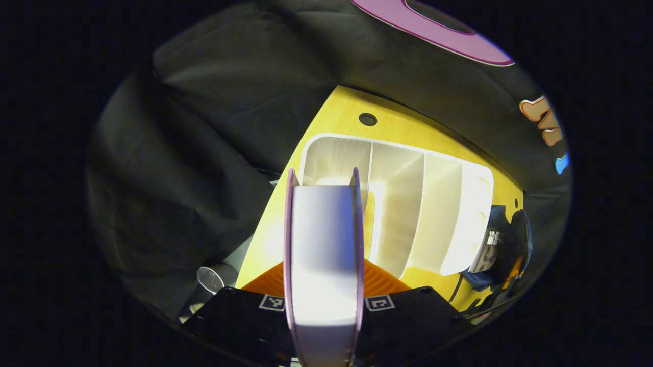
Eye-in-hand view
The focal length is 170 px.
how far away is the white bookshelf at pixel <408, 214> from the camera in this shot
A. 421 millimeters
B. 71 millimeters
C. 128 millimeters
D. 232 millimeters
D
what is distance between the yellow bench at pixel <387, 127> and the white bookshelf at pixel <408, 214>
A. 497 millimeters
B. 291 millimeters
B
From the purple-edged book at pixel <323, 254>, how far is the surface at <296, 268> in millimeters? No need to be exact.
17 millimeters
Depth to the purple-edged book at pixel <323, 254>, please.
A. 116 millimeters
B. 238 millimeters
C. 166 millimeters
D. 81 millimeters
D
180 millimeters — is the yellow bench at pixel <387, 127> closer than that to the camera?
A. Yes
B. No
B
Now find how far the surface at <353, 216> is from the surface at <251, 261>.
A. 490 millimeters
B. 308 millimeters
B
Say the depth of the surface at <353, 216>.
A. 145 millimeters
B. 58 millimeters
C. 37 millimeters
D. 92 millimeters
D
